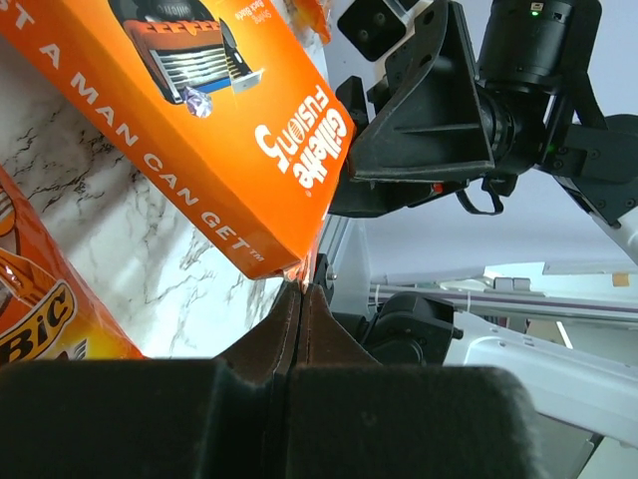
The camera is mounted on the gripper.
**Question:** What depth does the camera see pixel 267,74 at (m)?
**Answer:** That's 0.145 meters.

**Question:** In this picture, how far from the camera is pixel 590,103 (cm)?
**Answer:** Looks like 25.6 centimeters.

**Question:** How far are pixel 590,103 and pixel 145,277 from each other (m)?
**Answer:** ~0.296 meters

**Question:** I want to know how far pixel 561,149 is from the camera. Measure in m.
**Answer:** That's 0.261 meters.

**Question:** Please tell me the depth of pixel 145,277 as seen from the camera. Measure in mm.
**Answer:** It's 198 millimeters away.

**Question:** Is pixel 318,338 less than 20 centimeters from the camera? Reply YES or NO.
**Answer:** YES

